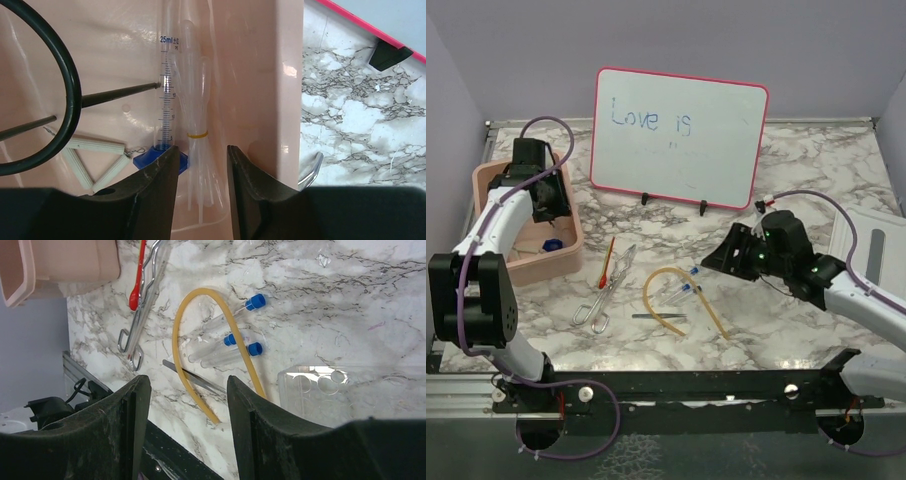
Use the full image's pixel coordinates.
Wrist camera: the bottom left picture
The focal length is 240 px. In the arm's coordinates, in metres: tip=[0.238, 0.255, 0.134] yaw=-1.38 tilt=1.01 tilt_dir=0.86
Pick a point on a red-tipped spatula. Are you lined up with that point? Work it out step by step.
Red-tipped spatula: at (137, 272)
Going straight down, the gripper lands at: (277, 355)
Gap right in the image ~ -0.224 m
Gap up in the image ~ 0.107 m
Image right, in the arm's axes = (cos(yaw), sin(yaw)) = (cos(-1.38), sin(-1.38)) = (0.190, -0.982)
Image up, in the arm's axes = (-sin(yaw), cos(yaw)) = (0.982, 0.190)
Move = gap right * image right + gap up * image up = -0.224 * (0.190, -0.982) + 0.107 * (0.982, 0.190) = (0.063, 0.240) m
Goal = tip + move = (0.238, 0.255) + (0.063, 0.240) = (0.301, 0.495) m
Length of the move = sqrt(0.063**2 + 0.240**2) = 0.248 m
Lined up (within 0.02 m)? 0.248 >= 0.02, so no
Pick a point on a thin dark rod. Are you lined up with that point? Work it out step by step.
Thin dark rod: at (200, 380)
Going straight down, the gripper lands at: (277, 355)
Gap right in the image ~ -0.105 m
Gap up in the image ~ -0.045 m
Image right, in the arm's axes = (cos(yaw), sin(yaw)) = (cos(-1.38), sin(-1.38)) = (0.190, -0.982)
Image up, in the arm's axes = (-sin(yaw), cos(yaw)) = (0.982, 0.190)
Move = gap right * image right + gap up * image up = -0.105 * (0.190, -0.982) + (-0.045) * (0.982, 0.190) = (-0.064, 0.095) m
Goal = tip + move = (0.238, 0.255) + (-0.064, 0.095) = (0.174, 0.350) m
Length of the move = sqrt((-0.064)**2 + 0.095**2) = 0.115 m
Lined up (within 0.02 m)? 0.115 >= 0.02, so no
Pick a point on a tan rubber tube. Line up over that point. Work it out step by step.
Tan rubber tube: at (177, 323)
Going straight down, the gripper lands at: (277, 355)
Gap right in the image ~ -0.142 m
Gap up in the image ~ 0.030 m
Image right, in the arm's axes = (cos(yaw), sin(yaw)) = (cos(-1.38), sin(-1.38)) = (0.190, -0.982)
Image up, in the arm's axes = (-sin(yaw), cos(yaw)) = (0.982, 0.190)
Move = gap right * image right + gap up * image up = -0.142 * (0.190, -0.982) + 0.030 * (0.982, 0.190) = (0.002, 0.145) m
Goal = tip + move = (0.238, 0.255) + (0.002, 0.145) = (0.240, 0.400) m
Length of the move = sqrt(0.002**2 + 0.145**2) = 0.145 m
Lined up before moving (within 0.02 m)? 0.145 >= 0.02, so no
